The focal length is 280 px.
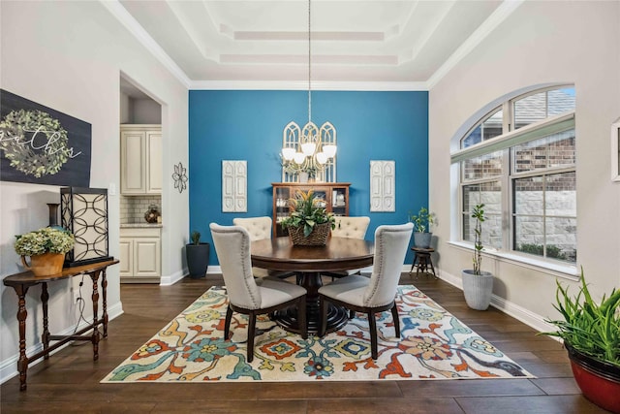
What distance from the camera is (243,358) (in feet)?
6.91

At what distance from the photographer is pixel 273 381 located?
1.84m

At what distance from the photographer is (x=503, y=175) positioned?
127 inches

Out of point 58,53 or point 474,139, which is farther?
point 474,139

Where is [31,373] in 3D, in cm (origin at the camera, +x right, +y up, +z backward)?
(-189, -113, -192)

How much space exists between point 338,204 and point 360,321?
6.97ft

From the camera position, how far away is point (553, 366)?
1.98 m

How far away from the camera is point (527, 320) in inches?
105

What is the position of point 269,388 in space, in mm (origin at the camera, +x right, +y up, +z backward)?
(-252, -1136, -1777)

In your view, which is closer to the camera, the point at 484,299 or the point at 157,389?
the point at 157,389

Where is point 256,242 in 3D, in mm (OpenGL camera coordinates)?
(-566, -377, -2982)

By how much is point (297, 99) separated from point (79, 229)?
3540 mm

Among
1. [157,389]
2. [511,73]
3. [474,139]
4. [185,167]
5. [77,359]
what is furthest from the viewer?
[185,167]

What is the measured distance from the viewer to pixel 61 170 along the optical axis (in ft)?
7.34

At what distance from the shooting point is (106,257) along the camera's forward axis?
2.33 meters

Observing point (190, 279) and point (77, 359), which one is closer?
point (77, 359)

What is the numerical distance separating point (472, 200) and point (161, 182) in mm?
4509

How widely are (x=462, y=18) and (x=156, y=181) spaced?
4525 millimetres

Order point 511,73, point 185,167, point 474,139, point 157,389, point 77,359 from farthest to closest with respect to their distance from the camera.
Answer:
point 185,167
point 474,139
point 511,73
point 77,359
point 157,389

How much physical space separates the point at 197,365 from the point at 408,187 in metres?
3.96

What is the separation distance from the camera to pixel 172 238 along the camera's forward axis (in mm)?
4141

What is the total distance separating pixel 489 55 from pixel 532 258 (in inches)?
89.2

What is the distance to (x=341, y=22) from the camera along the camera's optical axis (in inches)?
138
